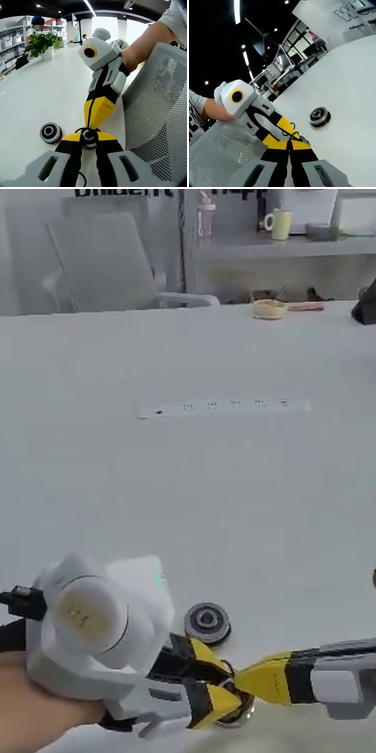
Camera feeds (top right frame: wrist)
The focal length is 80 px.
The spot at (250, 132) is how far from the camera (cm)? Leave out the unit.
14
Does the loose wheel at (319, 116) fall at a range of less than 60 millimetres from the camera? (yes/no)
no
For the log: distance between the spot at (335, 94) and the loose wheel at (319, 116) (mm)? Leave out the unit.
81
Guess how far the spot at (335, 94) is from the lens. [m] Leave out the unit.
0.17
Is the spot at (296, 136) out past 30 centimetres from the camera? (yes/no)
no
